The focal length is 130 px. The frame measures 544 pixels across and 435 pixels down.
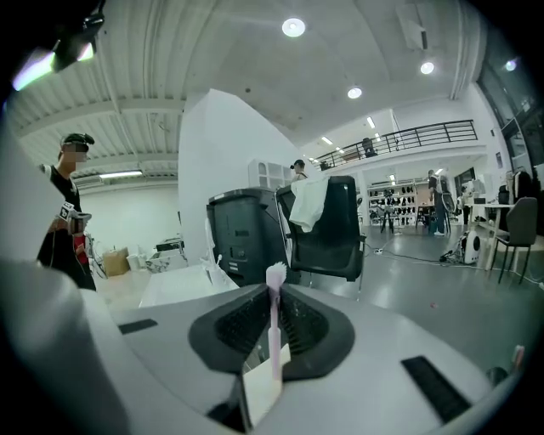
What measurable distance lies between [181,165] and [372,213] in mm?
5577

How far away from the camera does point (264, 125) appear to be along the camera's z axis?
257.3 cm

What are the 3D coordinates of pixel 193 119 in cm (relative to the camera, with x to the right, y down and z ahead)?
(-83.8, -104.7, 98.5)

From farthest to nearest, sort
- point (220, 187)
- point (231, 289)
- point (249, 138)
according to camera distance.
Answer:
1. point (249, 138)
2. point (220, 187)
3. point (231, 289)

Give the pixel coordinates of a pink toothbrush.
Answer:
[274, 336]

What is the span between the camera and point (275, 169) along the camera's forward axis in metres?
2.494

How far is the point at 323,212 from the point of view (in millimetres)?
685

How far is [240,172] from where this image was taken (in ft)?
7.014

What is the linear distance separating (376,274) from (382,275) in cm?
6.3

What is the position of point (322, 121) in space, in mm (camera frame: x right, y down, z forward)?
(2018, -4225, 4495)

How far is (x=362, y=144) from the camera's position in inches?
164.64

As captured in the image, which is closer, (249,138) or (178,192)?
(178,192)

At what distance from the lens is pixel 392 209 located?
11.478ft

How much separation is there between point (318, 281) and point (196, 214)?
1.431 metres

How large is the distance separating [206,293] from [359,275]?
0.844 m

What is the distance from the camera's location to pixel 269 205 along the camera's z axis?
988 mm

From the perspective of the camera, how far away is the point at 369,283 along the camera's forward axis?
1126mm

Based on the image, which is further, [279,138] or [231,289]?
[279,138]
